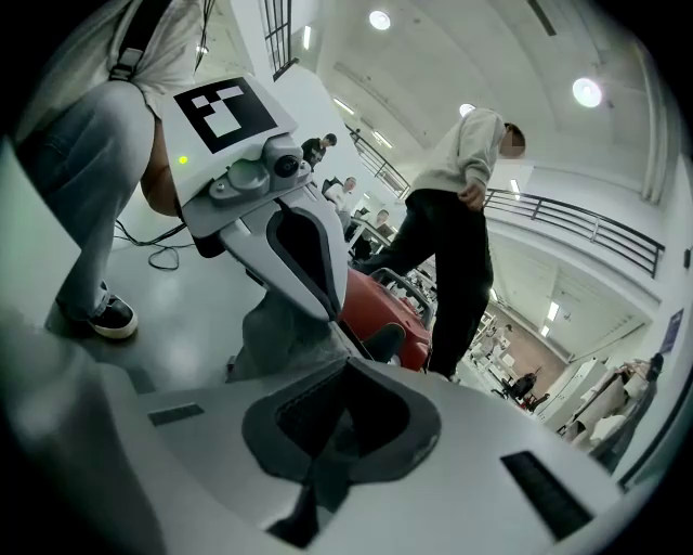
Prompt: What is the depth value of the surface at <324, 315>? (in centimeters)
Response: 10.8 cm

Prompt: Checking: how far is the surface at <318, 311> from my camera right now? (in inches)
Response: 4.1 in

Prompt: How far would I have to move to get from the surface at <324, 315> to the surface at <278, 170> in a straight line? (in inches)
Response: 4.0 in

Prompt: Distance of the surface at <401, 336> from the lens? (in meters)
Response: 0.141 m

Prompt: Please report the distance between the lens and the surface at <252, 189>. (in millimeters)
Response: 85 mm

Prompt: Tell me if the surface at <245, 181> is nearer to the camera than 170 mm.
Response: yes

